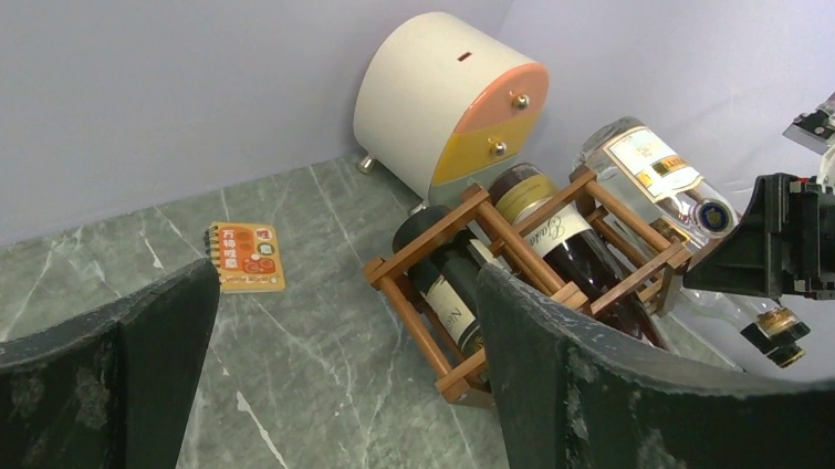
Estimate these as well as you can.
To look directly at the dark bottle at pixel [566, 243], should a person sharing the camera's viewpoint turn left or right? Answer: right
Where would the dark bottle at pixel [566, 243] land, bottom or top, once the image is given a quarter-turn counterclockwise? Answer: top
